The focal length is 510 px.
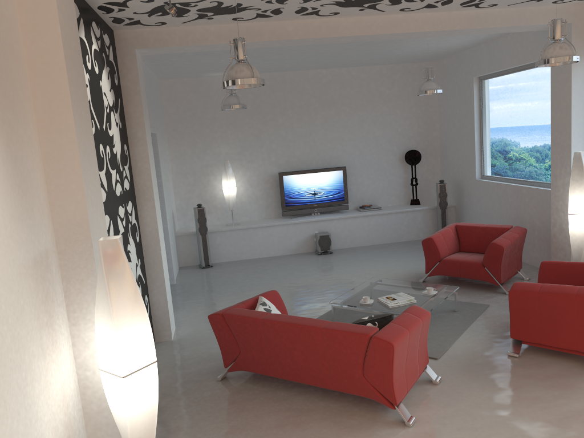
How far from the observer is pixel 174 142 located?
9775 mm

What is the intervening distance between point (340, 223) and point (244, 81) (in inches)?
231

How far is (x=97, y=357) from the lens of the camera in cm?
279

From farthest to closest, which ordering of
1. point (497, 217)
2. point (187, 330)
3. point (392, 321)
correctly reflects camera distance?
point (497, 217), point (187, 330), point (392, 321)

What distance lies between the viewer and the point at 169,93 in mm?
9632

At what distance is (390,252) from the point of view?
9.29 m

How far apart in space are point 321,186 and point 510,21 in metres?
4.87

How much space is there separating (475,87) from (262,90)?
155 inches

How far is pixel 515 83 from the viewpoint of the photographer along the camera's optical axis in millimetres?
7886

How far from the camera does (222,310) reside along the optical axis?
463cm

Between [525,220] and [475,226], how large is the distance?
3.27 feet

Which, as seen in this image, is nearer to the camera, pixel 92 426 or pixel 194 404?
pixel 92 426

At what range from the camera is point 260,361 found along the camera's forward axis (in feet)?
14.7

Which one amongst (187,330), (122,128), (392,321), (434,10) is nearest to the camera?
(392,321)

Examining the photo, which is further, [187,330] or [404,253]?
[404,253]

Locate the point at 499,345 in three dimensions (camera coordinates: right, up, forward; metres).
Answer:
(2.09, -1.27, 5.08)

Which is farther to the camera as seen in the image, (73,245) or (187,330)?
(187,330)

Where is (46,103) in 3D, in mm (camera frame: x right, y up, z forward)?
(-1351, 635, 2783)

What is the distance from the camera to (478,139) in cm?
905

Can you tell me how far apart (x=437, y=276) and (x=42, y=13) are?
629 cm

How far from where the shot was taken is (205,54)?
724 centimetres

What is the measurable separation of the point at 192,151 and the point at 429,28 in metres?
5.42

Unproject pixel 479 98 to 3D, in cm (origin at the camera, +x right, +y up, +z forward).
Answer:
(332, 213, 893)
